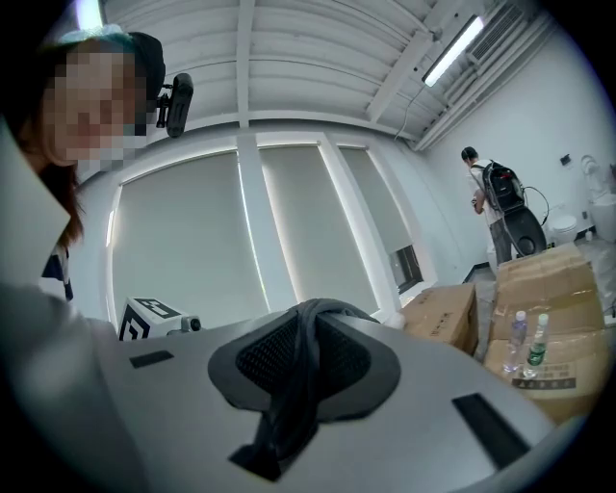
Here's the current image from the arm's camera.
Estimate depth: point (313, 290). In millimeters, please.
Estimated at 1168 mm.
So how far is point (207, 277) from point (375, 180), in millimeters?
Looks like 2107 mm.
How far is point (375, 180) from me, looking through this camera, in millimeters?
About 1713 mm.
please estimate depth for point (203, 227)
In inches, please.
It's 41.9 in away.
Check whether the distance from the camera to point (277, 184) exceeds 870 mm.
yes
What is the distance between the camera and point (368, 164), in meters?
About 1.781 m from the camera.
